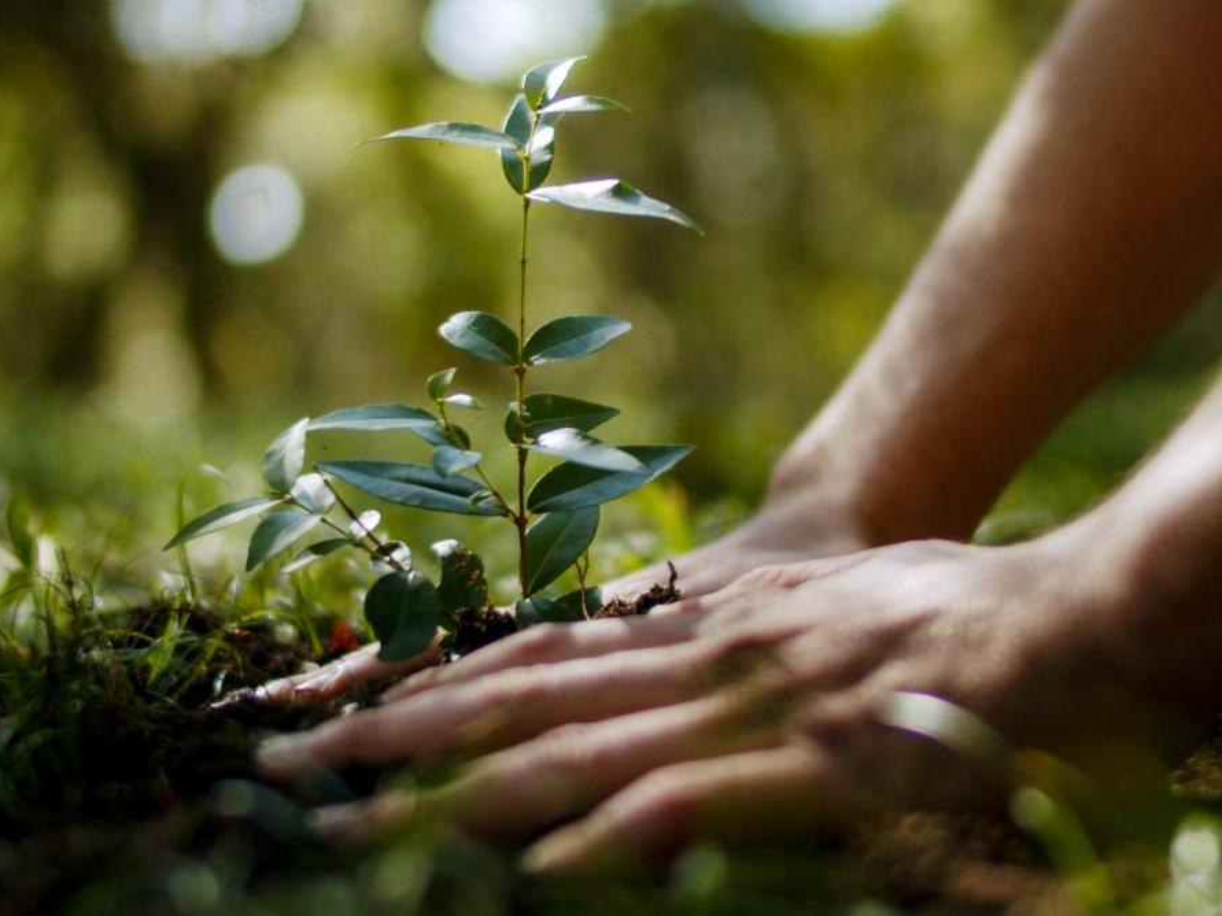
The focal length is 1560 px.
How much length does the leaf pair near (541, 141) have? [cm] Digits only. 7.2
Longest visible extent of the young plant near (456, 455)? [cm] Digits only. 13.6
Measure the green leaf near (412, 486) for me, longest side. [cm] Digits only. 4.2
